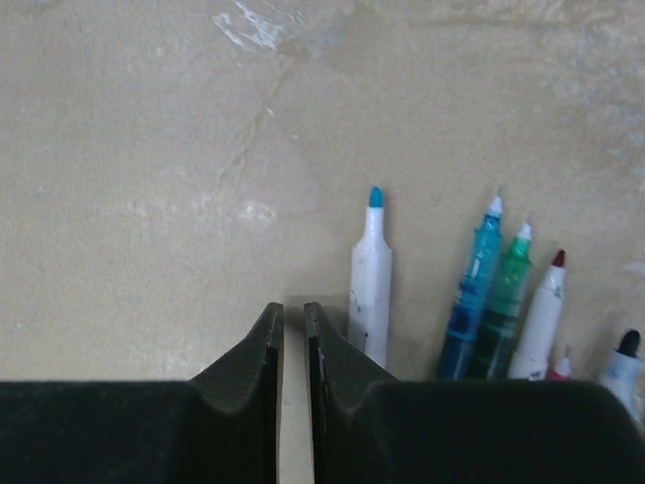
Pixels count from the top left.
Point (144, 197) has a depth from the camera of 15.8 centimetres.
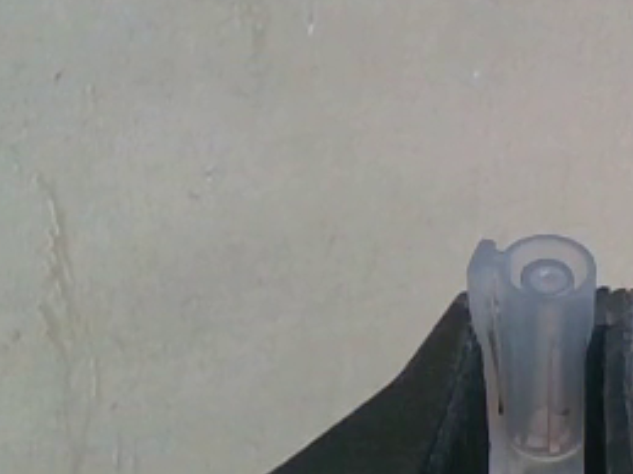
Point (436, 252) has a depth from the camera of 33.6 centimetres.
